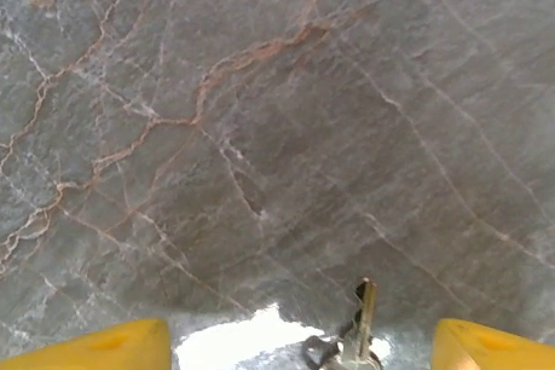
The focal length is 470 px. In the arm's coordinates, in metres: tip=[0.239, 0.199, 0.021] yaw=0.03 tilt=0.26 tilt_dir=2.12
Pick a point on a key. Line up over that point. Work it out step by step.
Key: pixel (359, 348)
Going straight down, the gripper lands at: (306, 318)
Offset right in the picture ≈ 0.012 m
Offset up in the picture ≈ -0.006 m
Picture right, in the arm's axes = (cos(yaw), sin(yaw)) = (cos(0.03), sin(0.03)) = (1.000, 0.030)
Picture up, in the arm's axes = (-sin(yaw), cos(yaw)) = (-0.030, 1.000)
Move = offset right × picture right + offset up × picture up = 0.012 × (1.000, 0.030) + (-0.006) × (-0.030, 1.000) = (0.012, -0.006) m
Target = tip + move = (0.239, 0.199) + (0.012, -0.006) = (0.251, 0.193) m
Distance to move = √(0.012² + (-0.006)²) = 0.013 m
Already lined up (within 0.02 m)? 0.013 < 0.02, so yes
